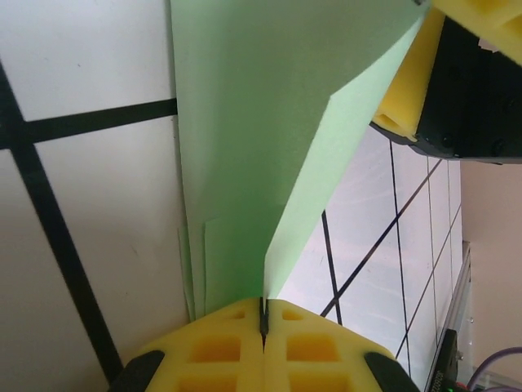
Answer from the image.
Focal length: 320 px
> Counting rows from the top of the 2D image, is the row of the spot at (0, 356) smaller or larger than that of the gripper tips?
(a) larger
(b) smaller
a
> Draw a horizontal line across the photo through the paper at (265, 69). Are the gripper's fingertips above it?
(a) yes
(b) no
b
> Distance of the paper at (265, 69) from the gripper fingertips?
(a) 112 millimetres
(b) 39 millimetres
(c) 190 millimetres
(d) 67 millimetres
d
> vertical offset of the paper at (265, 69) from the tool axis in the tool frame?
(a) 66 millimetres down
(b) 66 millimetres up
b
